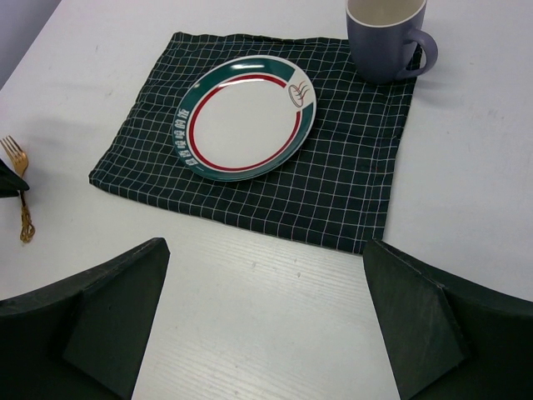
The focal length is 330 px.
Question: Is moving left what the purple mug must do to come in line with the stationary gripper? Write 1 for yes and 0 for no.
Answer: 1

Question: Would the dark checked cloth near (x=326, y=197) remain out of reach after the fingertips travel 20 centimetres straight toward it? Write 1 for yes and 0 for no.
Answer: 1

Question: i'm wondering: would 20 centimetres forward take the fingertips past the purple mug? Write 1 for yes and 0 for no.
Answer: 0

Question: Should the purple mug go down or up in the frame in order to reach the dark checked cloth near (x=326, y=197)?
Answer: down

